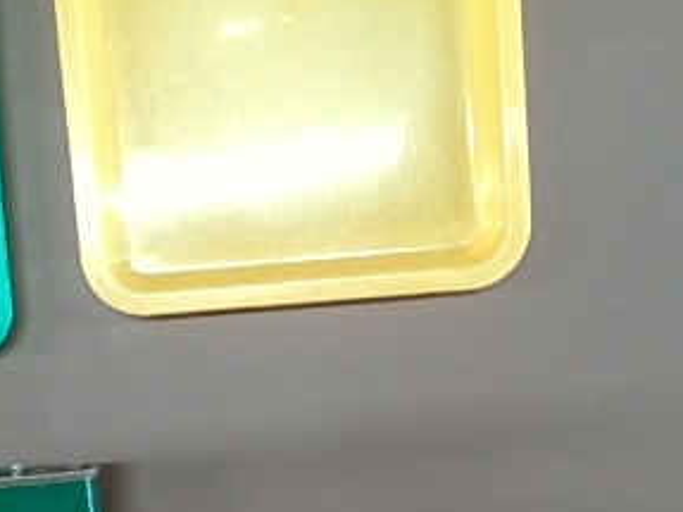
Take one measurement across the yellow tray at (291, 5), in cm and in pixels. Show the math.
Physical size ≈ 26.5 cm
Opposite edges: (63, 70), (519, 46)
Size in pixels = √((519 - 63)² + (70 - 46)²) = 457 px
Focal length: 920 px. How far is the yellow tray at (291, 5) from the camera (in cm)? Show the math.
Depth = focal length · physical size / size in pixels = 920 · 26.5 / 457 = 53.3 cm
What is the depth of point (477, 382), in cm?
57.3
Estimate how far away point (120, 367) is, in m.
0.58
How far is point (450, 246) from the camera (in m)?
0.56
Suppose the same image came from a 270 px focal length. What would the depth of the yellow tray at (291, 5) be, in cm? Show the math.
Depth = focal length · physical size / size in pixels = 270 · 26.5 / 457 = 15.7 cm
